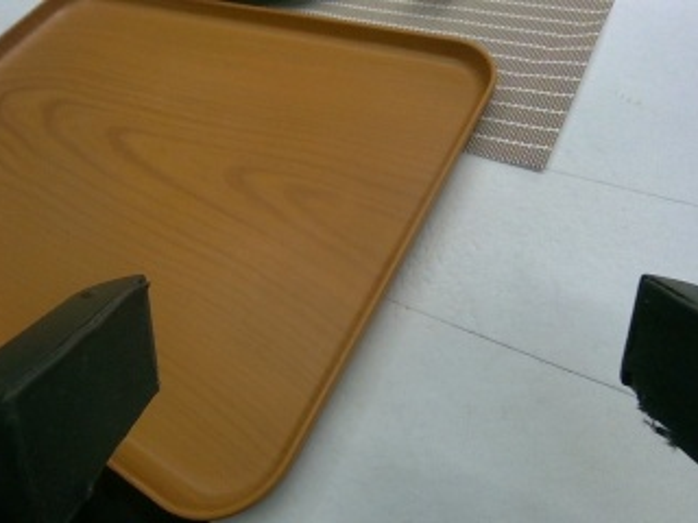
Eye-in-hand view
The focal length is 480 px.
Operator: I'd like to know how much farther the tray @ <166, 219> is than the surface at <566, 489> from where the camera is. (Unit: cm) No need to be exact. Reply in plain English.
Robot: Relative to the camera, the tray @ <166, 219> is deeper than the surface at <566, 489> by 9cm.
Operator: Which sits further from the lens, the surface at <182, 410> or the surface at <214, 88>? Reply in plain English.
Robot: Between the surface at <214, 88> and the surface at <182, 410>, the greater distance from the camera belongs to the surface at <214, 88>.
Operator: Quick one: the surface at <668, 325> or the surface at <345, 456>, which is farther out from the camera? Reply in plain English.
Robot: Between the surface at <345, 456> and the surface at <668, 325>, the one lying at greater depth is the surface at <345, 456>.
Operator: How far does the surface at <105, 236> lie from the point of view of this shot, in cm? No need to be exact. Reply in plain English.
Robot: The depth at the surface at <105, 236> is 25cm.
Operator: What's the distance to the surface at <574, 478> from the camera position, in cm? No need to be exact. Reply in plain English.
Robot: In camera coordinates, the surface at <574, 478> has a depth of 16cm.
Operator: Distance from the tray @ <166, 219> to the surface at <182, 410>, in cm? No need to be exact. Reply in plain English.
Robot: The vector from the surface at <182, 410> to the tray @ <166, 219> has a length of 10cm.
